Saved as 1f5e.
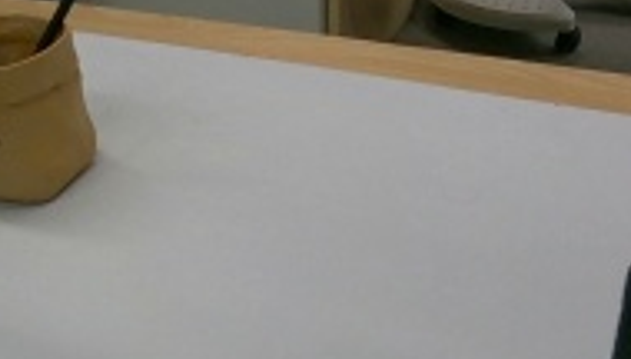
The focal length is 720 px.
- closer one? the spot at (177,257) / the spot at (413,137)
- the spot at (177,257)
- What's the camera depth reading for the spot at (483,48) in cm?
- 197.5 cm
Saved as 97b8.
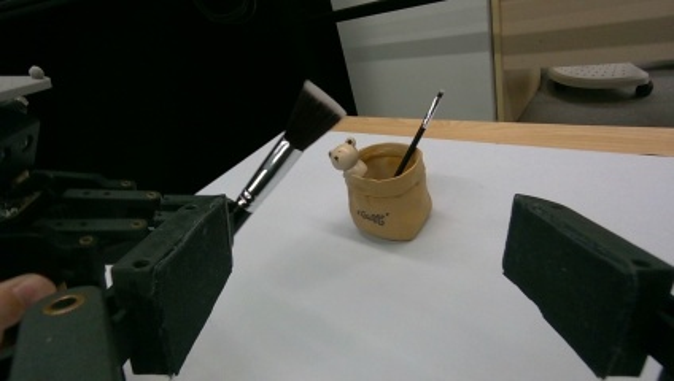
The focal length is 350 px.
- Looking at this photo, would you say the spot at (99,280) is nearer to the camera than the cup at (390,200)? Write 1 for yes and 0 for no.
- 1
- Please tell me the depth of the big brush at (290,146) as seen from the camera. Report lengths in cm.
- 18.2 cm
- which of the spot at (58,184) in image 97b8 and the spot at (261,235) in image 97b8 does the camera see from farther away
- the spot at (261,235) in image 97b8
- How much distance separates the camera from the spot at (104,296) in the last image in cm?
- 6.3 cm
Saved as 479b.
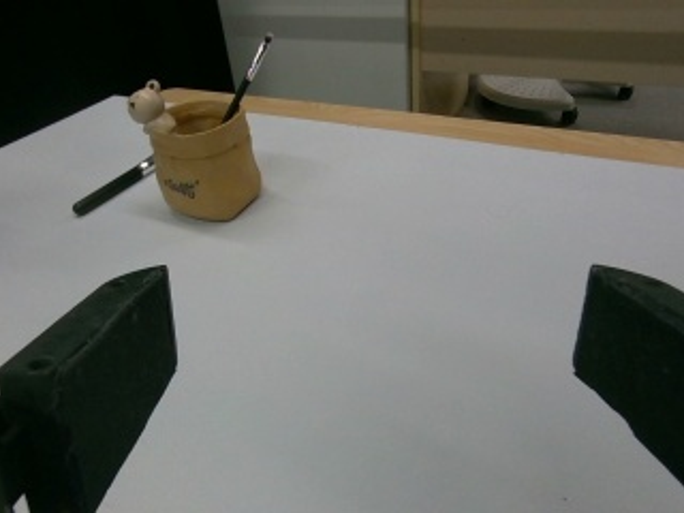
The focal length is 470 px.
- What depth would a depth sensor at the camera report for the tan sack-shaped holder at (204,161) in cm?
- 34.1 cm
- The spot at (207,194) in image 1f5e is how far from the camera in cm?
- 36.8 cm
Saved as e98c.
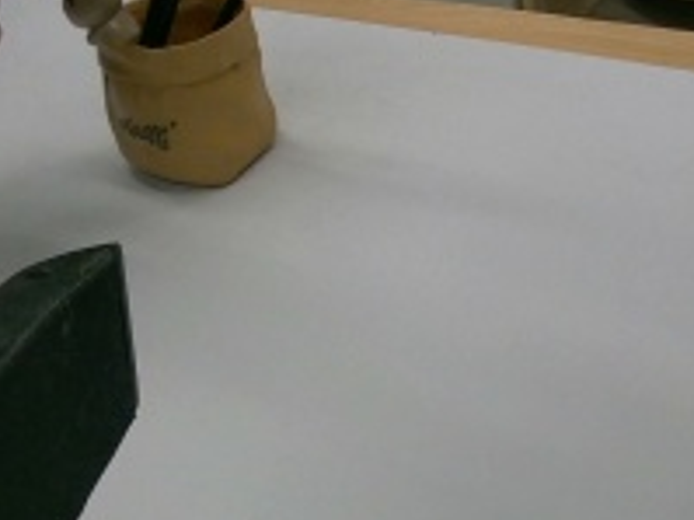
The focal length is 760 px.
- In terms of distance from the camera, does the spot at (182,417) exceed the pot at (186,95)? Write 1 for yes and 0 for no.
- 0
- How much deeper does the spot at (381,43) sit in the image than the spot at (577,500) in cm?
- 26.7 cm
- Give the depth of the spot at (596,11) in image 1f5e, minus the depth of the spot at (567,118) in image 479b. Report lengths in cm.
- 35.3 cm
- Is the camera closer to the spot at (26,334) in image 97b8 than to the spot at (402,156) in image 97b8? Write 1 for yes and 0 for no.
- 1
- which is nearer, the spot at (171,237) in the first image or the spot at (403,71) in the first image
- the spot at (171,237) in the first image
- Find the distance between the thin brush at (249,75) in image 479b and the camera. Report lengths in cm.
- 35.7 cm
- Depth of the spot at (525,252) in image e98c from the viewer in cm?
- 31.5 cm
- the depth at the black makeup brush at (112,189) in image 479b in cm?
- 42.6 cm
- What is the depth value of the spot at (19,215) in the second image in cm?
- 16.2 cm
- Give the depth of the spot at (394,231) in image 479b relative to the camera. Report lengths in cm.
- 34.3 cm
